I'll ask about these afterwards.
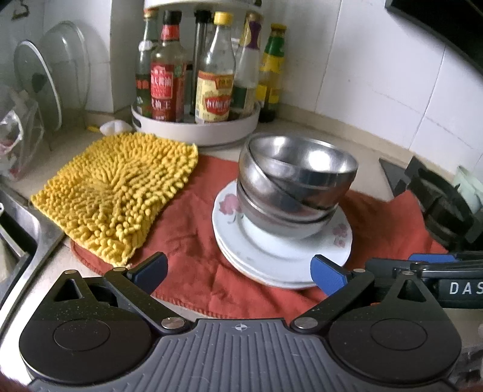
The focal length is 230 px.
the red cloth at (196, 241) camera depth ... 25.5 centimeters
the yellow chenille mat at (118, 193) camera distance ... 29.1 centimeters
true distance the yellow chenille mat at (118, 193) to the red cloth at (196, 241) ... 14.4 centimeters
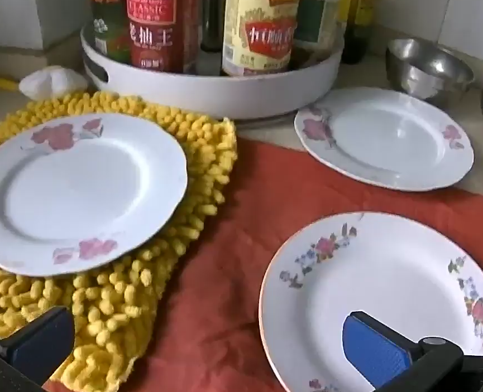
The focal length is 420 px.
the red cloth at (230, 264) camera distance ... 26.9 centimeters
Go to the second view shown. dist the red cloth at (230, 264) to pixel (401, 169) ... 17.9 centimeters
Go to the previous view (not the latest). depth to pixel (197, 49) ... 39.0 centimeters
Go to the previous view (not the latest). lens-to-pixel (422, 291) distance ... 6.4 centimeters
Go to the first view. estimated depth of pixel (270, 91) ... 50.0 centimeters
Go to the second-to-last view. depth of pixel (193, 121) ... 45.5 centimeters
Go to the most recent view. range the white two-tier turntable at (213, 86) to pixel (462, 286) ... 25.3 centimeters
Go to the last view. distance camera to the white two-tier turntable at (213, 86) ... 34.8 centimeters
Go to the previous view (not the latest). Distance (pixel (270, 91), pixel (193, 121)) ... 20.6 centimeters
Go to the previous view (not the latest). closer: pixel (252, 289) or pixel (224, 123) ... Pixel (252, 289)
